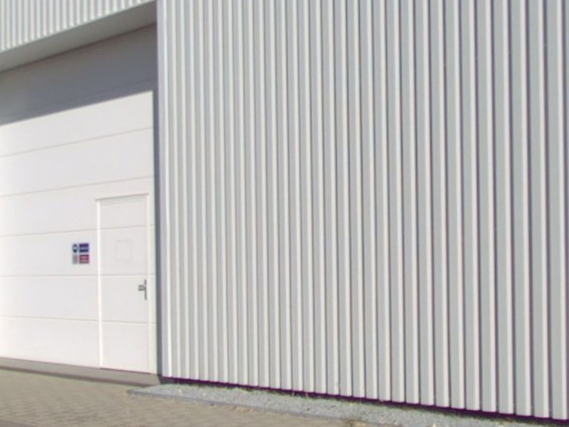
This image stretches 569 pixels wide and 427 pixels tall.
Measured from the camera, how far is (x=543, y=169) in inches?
263

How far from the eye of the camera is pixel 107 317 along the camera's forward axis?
11.3 metres

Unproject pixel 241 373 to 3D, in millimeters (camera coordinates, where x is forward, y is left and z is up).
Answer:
(8770, 455, -1625)

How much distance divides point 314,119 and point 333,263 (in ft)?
4.46

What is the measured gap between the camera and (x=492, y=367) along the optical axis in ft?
22.6

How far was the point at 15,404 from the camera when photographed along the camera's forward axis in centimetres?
875

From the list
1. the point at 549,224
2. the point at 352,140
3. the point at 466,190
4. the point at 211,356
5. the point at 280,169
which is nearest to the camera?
the point at 549,224

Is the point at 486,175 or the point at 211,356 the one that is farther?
the point at 211,356

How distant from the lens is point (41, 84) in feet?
41.2

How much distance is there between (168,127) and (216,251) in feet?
5.17

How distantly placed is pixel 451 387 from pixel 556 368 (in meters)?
0.95

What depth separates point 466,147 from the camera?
23.5 feet

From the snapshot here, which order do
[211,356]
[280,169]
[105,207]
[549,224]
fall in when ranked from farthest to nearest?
[105,207], [211,356], [280,169], [549,224]

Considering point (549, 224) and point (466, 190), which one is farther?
point (466, 190)

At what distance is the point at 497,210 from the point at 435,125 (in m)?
0.92

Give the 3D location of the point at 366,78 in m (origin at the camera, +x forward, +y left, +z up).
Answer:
(7.82, -0.74, 1.19)

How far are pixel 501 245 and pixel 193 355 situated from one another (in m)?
3.82

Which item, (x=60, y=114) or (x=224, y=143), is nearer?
(x=224, y=143)

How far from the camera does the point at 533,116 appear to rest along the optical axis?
6795mm

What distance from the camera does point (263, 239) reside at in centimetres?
862

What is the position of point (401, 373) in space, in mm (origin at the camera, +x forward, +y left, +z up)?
(7454, -1034, -1378)

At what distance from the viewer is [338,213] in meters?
8.02

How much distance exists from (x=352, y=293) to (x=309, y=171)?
4.09 ft
